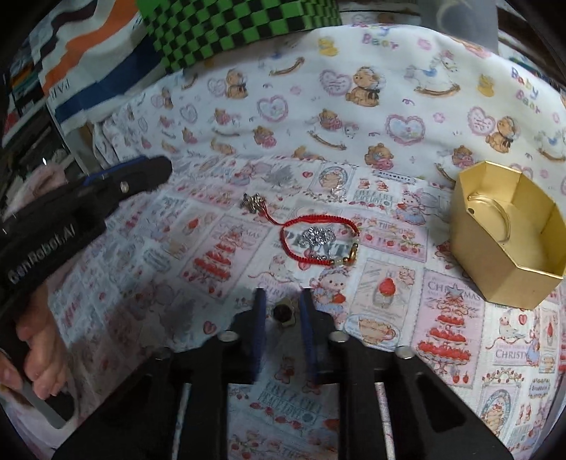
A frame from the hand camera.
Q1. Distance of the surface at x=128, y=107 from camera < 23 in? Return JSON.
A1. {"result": true}

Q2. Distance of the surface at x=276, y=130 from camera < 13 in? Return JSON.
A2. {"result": true}

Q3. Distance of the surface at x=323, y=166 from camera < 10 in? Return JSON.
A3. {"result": true}

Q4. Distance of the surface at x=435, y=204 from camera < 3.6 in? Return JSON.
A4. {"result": false}

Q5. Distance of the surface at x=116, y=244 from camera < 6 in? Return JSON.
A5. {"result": false}

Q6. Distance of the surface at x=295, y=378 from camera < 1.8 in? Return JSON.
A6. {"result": false}

